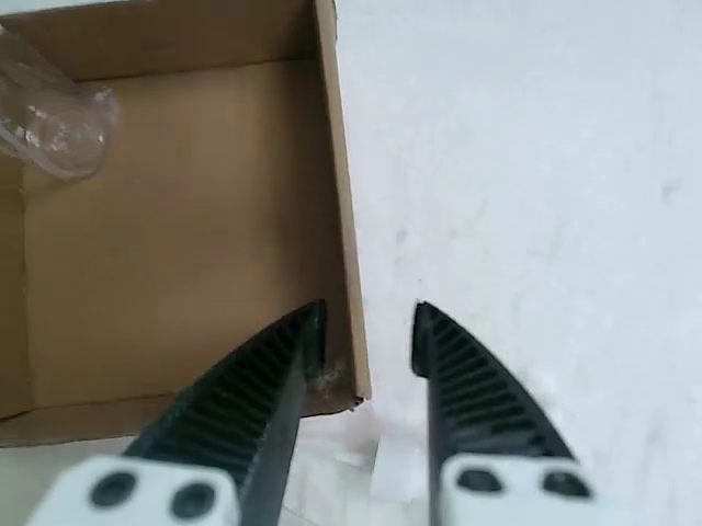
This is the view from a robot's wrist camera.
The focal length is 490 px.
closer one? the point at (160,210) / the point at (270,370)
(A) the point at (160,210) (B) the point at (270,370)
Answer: B
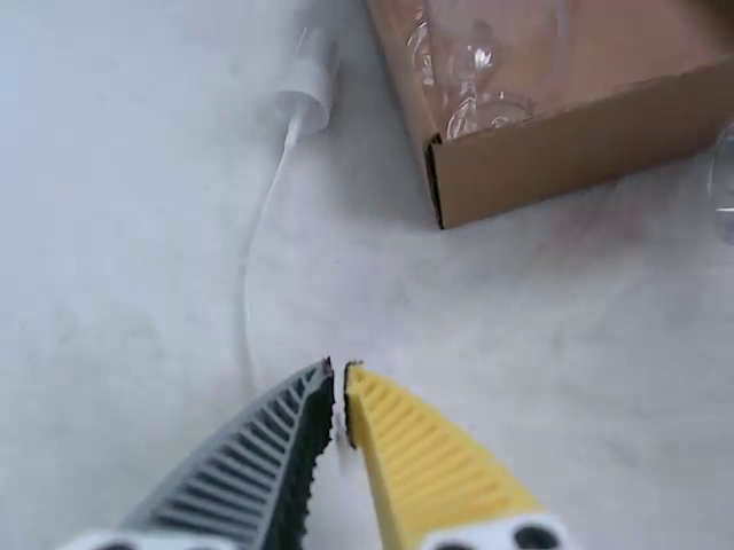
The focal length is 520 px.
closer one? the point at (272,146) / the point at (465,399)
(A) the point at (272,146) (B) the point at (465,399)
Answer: B
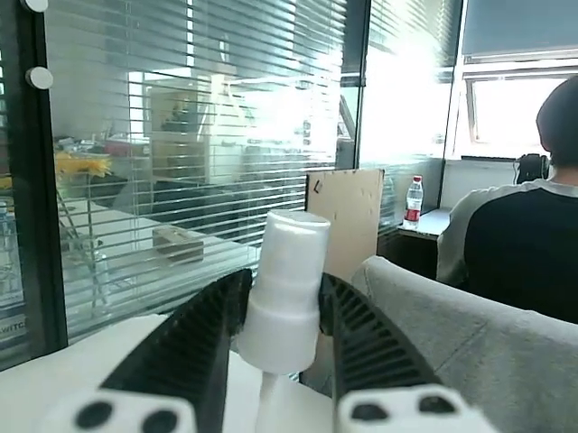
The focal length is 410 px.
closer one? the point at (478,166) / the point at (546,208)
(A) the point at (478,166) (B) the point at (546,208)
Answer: B
